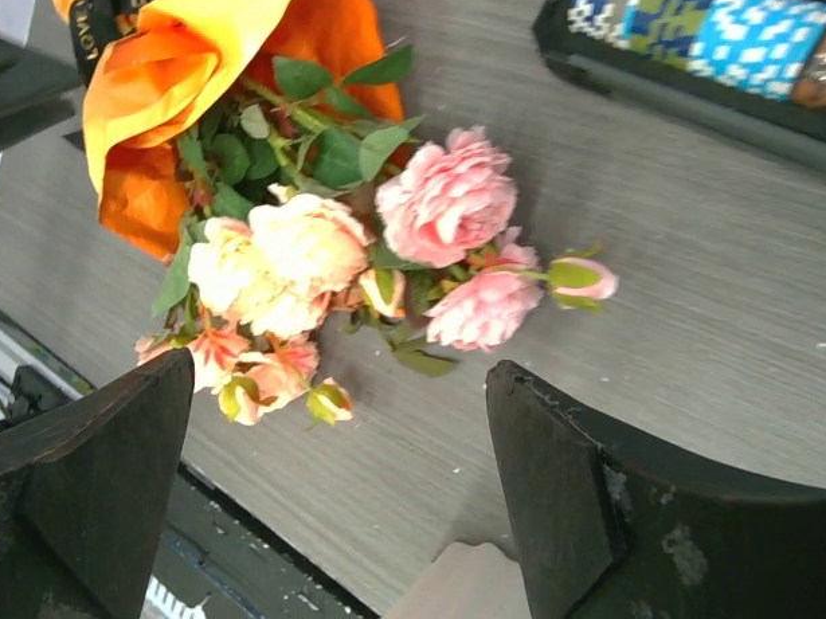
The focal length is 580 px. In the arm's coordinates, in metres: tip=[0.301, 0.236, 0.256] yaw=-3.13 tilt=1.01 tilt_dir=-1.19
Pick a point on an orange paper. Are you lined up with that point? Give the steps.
Orange paper: pixel (216, 27)
Spot straight below the gripper: (539, 337)
Gap right in the image: about -0.176 m
Gap up in the image: about 0.194 m
Image right, in the arm's axes = (cos(yaw), sin(yaw)) = (cos(-3.13), sin(-3.13)) = (-1.000, -0.012)
Image up, in the arm's axes = (-sin(yaw), cos(yaw)) = (0.012, -1.000)
Move = gap right * image right + gap up * image up = -0.176 * (-1.000, -0.012) + 0.194 * (0.012, -1.000) = (0.178, -0.192) m
Goal = tip + move = (0.301, 0.236) + (0.178, -0.192) = (0.479, 0.044) m
Distance to move = sqrt(0.178^2 + (-0.192)^2) = 0.262 m
Lined up (within 0.02 m)? 0.262 >= 0.02, so no
